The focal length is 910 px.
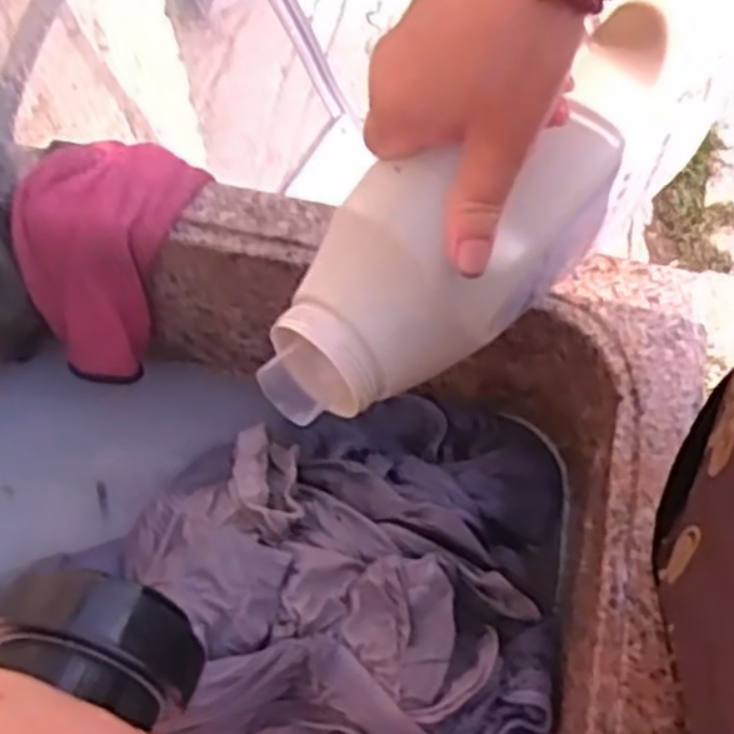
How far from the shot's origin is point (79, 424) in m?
0.679

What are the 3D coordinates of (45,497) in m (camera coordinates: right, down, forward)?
(-0.222, 0.092, 0.652)

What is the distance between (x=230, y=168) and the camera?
142.7 cm

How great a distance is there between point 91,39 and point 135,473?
1.610ft

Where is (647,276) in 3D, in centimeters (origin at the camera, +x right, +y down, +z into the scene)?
(17.7, -5.7, 56.6)

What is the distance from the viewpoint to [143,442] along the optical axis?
0.681 metres

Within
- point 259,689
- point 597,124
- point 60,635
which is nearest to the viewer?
point 60,635

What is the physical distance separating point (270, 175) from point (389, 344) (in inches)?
44.81

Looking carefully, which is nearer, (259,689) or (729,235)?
(259,689)

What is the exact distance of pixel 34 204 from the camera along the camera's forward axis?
57.4 cm

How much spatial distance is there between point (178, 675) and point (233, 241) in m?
0.361

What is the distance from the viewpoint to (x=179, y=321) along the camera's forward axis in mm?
652

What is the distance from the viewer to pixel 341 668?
509 millimetres

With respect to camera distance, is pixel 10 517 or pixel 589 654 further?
pixel 10 517

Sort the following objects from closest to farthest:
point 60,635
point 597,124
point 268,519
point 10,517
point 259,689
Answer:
point 60,635, point 597,124, point 259,689, point 268,519, point 10,517

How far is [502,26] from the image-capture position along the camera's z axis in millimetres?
323

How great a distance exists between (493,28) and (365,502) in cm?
33.5

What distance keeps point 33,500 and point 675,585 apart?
487 mm

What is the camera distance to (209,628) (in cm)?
51.1

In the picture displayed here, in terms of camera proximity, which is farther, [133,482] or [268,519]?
[133,482]

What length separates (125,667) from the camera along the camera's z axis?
0.800ft

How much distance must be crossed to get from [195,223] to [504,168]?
27.3 cm

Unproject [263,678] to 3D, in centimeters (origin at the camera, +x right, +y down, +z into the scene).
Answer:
(-5.8, 17.4, 50.4)
